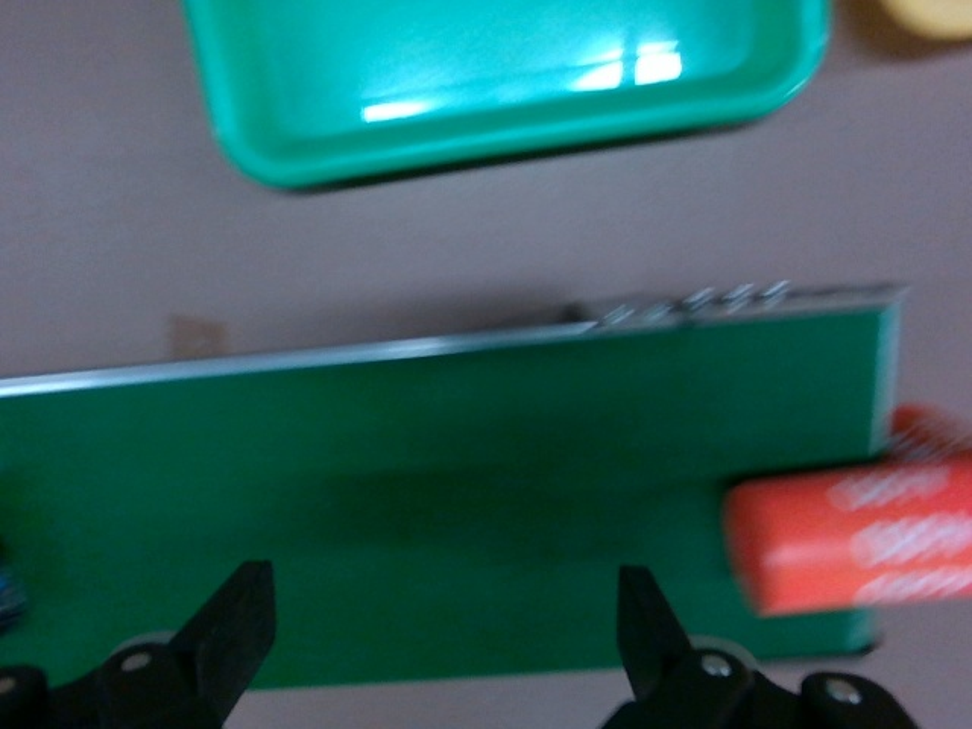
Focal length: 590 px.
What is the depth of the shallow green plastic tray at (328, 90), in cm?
24.4
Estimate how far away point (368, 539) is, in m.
0.241
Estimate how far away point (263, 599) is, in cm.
14.4
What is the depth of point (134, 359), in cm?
29.9
